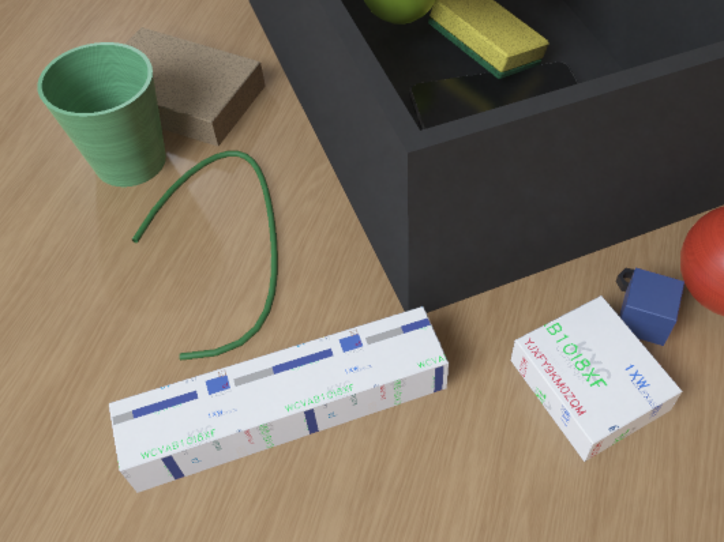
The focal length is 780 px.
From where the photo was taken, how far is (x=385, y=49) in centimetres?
73.0

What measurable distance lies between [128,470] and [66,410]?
8.9cm

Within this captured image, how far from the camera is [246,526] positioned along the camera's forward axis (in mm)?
482

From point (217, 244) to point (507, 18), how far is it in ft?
1.073

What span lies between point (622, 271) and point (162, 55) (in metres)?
0.429

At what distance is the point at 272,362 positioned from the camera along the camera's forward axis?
0.504 metres

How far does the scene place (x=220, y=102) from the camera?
659mm

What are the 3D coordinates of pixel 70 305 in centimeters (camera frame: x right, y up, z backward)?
(-20.7, -2.5, -58.3)

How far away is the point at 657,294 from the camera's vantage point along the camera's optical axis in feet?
1.707

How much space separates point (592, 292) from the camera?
0.566 meters

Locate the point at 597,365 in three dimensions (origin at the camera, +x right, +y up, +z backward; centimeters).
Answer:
(15.4, -6.2, -49.8)

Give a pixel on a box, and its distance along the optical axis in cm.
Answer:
(276, 398), 48.9 cm

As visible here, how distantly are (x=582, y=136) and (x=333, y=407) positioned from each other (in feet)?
0.749

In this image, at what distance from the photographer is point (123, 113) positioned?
0.579 meters

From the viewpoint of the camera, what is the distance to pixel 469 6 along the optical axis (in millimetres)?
693

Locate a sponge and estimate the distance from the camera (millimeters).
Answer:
(488, 33), 667 millimeters
